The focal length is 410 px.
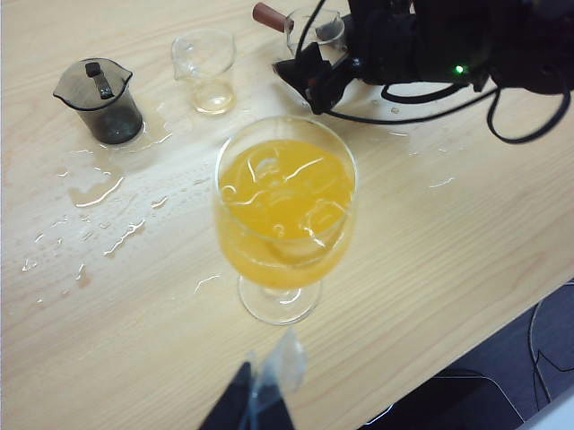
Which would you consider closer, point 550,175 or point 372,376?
point 372,376

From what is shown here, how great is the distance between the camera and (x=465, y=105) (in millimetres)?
433

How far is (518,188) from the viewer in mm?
410

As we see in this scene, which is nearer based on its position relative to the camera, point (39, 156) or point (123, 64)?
point (39, 156)

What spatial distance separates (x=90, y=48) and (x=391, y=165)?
356mm

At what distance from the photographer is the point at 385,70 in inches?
14.28

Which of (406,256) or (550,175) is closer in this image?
(406,256)

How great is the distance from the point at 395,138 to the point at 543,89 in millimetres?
145

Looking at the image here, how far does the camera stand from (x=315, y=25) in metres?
0.393

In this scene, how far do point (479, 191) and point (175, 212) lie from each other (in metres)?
0.298

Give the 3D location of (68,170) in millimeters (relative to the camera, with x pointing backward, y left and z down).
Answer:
(-395, 218, -44)

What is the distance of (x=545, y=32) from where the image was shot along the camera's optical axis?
27.5 cm

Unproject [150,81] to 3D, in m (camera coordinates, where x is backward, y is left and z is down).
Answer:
(-0.442, 0.156, -0.146)

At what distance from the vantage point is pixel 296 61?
0.380 meters

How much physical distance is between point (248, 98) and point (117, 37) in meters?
0.172

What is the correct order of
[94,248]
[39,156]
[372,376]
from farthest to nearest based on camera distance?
[39,156] → [94,248] → [372,376]

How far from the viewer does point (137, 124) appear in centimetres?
40.7

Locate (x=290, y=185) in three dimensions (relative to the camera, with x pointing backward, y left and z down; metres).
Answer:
(-0.196, 0.002, -0.015)

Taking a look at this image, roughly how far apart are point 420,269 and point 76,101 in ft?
1.140

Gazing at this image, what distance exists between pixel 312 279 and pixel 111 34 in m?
0.410

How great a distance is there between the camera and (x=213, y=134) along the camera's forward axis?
0.419m

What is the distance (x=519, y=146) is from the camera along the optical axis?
430 millimetres

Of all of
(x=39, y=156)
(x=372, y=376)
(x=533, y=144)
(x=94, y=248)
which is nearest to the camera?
(x=372, y=376)
